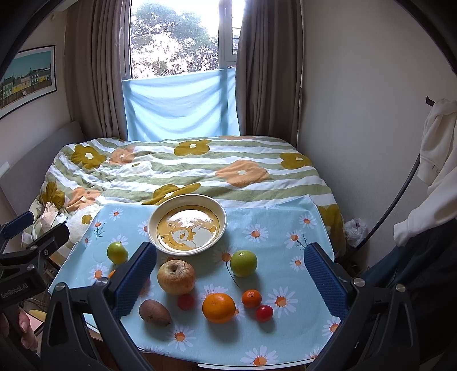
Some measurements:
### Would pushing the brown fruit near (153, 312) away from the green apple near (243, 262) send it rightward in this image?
No

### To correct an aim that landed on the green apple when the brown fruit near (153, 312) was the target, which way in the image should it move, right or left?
Left

